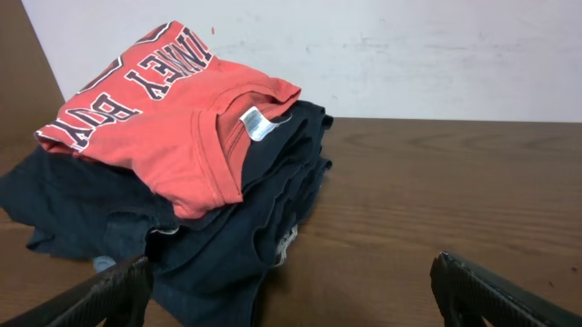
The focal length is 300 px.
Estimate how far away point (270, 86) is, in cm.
35.9
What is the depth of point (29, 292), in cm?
27.4
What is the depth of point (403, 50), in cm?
53.6
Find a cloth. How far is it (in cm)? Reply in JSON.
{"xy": [148, 121], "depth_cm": 25.6}
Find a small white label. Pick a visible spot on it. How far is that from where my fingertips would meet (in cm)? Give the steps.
Where the fingertips would meet: pixel (289, 268), depth ~ 9.5 cm
Small white label: pixel (259, 126), depth ~ 30.7 cm
Ahead = object depth - fingertip depth = 30.7 - 9.5 = 21.2 cm
Right of the fingertips ~ -3.4 cm
Down from the fingertips ~ -7.2 cm
Straight-line distance = sqrt(ahead**2 + right**2 + down**2) = sqrt(21.2**2 + (-3.4)**2 + (-7.2)**2) = 22.6 cm
